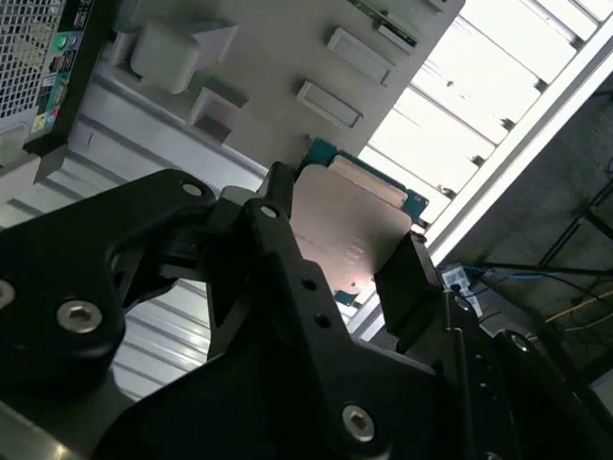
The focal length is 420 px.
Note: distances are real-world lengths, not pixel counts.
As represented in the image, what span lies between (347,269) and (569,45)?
0.324 metres

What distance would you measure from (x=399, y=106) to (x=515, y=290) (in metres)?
1.269

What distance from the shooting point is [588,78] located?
1.138 feet

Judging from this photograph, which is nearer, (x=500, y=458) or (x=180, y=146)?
(x=500, y=458)

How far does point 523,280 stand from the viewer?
4.595 feet

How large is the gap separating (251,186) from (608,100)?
118.4cm

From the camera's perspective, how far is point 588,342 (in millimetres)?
1520

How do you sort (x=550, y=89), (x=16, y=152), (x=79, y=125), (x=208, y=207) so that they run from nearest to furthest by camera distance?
(x=208, y=207) → (x=16, y=152) → (x=550, y=89) → (x=79, y=125)

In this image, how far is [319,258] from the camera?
0.482 ft

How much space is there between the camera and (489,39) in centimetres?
34.1

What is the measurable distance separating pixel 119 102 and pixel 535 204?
125.8 centimetres

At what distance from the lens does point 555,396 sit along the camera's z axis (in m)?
0.094

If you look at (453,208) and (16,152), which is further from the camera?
(453,208)

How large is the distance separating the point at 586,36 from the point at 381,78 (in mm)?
171

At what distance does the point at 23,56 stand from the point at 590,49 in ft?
1.394

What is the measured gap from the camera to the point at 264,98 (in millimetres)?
362

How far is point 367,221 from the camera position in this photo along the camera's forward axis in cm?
14.1

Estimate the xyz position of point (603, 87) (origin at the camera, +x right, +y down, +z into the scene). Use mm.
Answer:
(807, -387, 1116)

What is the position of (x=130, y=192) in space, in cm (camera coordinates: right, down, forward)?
(-3.9, -0.8, 9.3)

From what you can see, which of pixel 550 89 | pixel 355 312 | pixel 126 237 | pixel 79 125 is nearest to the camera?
pixel 126 237

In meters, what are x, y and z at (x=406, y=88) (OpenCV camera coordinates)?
(0.086, -0.121, 0.360)

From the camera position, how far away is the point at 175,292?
1.538 ft

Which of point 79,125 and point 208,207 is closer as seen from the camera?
point 208,207
